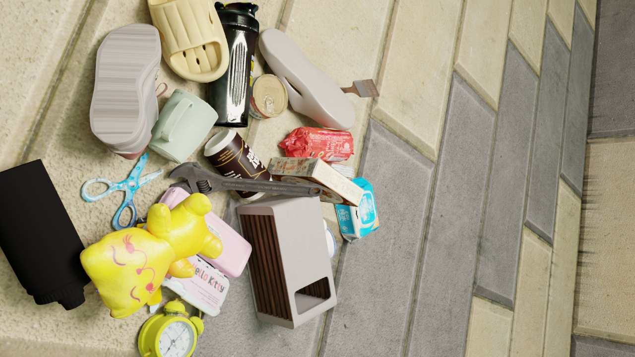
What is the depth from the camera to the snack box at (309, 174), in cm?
92.1
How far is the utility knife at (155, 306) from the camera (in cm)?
74.4
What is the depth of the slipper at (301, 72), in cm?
96.4
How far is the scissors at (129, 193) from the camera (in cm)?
73.3
